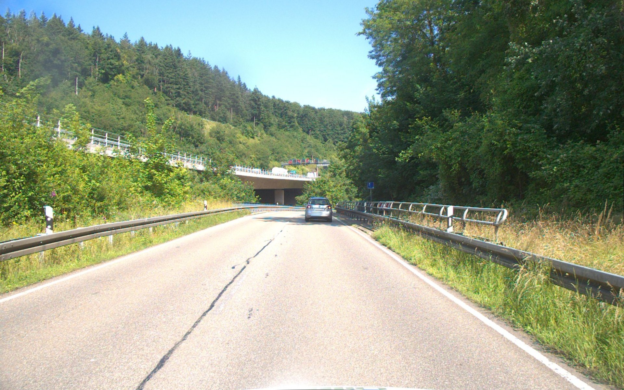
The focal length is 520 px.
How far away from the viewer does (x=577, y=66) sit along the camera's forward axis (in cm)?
1624

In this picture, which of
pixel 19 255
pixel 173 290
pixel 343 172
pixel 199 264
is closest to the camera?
pixel 173 290

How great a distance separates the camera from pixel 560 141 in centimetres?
2022

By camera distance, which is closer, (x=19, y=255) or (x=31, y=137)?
(x=19, y=255)

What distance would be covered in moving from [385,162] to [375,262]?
23623 mm

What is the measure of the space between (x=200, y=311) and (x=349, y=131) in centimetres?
7022

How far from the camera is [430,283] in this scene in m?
9.56

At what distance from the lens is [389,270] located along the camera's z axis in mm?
11292

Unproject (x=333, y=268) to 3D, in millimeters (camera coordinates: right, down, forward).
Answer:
(367, 1585, 11408)

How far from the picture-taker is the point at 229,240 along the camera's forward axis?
1843 cm

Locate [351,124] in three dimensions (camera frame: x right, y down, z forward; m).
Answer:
(5.19, -9.65, 78.60)

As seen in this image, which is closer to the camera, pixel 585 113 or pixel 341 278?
pixel 341 278

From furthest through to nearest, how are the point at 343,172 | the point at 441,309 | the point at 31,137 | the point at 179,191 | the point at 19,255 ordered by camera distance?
1. the point at 343,172
2. the point at 179,191
3. the point at 31,137
4. the point at 19,255
5. the point at 441,309

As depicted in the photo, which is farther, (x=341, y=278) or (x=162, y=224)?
(x=162, y=224)

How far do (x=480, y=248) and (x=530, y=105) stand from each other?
13203mm

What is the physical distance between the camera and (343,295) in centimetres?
837

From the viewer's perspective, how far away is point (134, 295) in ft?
26.7

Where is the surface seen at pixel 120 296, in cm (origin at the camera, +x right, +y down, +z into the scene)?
(-300, 153, 801)

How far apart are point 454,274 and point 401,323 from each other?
3523 millimetres

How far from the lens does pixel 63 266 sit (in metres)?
11.0

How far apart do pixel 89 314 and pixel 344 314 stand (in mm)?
3358

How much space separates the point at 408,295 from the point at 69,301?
5.09 meters

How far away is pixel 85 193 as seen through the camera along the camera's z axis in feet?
60.5
